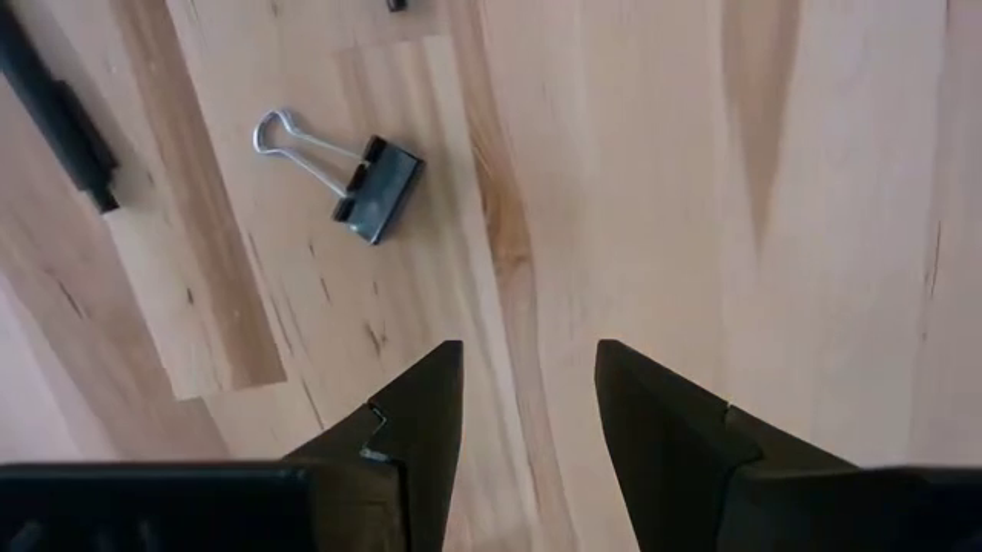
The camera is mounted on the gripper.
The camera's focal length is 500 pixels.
### What is the remaining forward travel for the fingers to reach the small black binder clip seen at (376, 192)?
The small black binder clip seen at (376, 192): 7.3 centimetres.

### Would the gripper have to move left or right to meet the small black binder clip seen at (376, 192)?
Easy: left.

